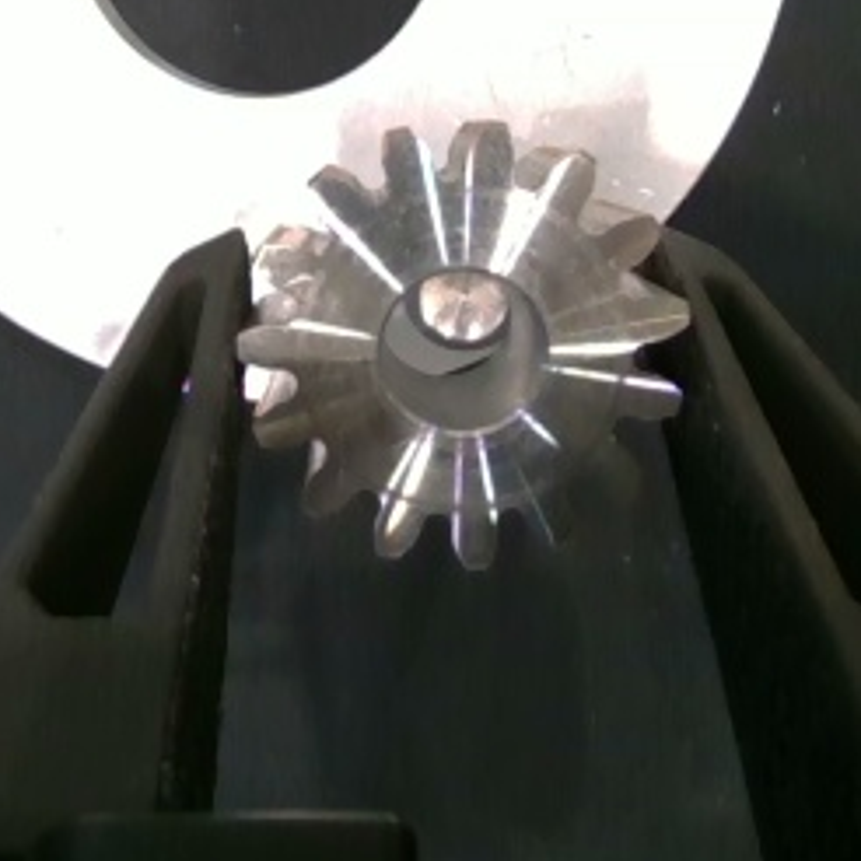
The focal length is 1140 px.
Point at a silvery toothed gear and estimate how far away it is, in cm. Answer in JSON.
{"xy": [456, 316], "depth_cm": 10.0}
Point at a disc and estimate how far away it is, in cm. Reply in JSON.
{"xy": [54, 159], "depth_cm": 16.2}
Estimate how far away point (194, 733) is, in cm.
7.7
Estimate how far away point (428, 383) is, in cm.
10.2
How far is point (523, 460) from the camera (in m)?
0.103
